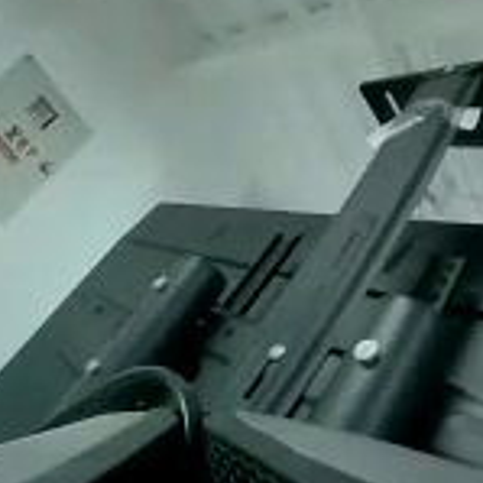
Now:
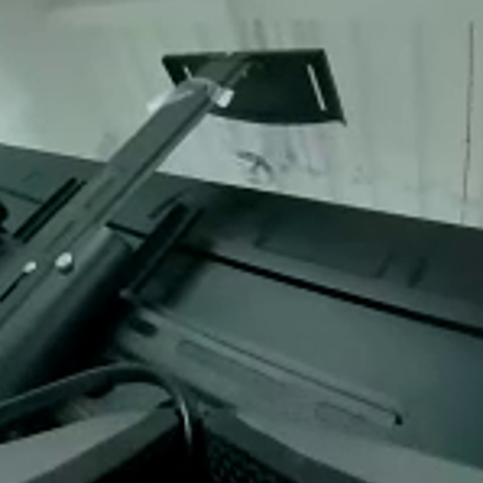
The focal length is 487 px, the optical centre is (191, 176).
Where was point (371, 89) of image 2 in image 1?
out of view
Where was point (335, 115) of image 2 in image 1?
out of view
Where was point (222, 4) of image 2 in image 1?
[363, 32]
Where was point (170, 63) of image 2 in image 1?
[369, 91]
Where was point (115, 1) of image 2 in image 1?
[246, 46]
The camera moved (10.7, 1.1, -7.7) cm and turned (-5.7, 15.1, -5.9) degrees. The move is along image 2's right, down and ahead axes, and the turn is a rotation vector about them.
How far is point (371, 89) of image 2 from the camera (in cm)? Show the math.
In image 1: out of view, so can't triangulate
Estimated depth ≈ 186.3 cm
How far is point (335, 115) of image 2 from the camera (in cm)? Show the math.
In image 1: out of view, so can't triangulate
Estimated depth ≈ 57.8 cm
